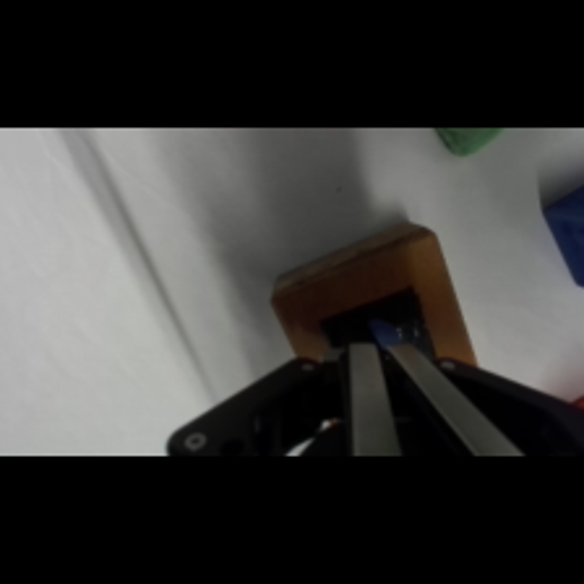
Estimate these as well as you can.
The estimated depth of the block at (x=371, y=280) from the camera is 6.3 inches.
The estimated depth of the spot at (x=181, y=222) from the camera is 7.5 inches.
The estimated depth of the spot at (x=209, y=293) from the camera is 7.9 inches.
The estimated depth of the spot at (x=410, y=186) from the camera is 7.1 inches.
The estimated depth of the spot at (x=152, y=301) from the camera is 8.0 inches.
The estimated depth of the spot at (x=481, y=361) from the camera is 8.3 inches.
